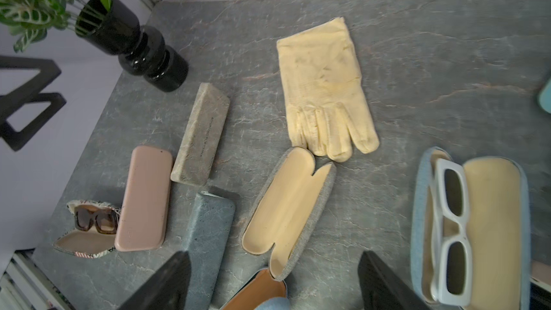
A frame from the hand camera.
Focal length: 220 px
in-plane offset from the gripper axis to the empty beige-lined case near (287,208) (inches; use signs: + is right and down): +0.9, +5.5
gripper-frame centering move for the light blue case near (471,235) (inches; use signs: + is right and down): +8.9, +4.4
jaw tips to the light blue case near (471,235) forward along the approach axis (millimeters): 116
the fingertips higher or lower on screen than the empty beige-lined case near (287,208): lower
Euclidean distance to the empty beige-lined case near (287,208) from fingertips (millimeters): 236
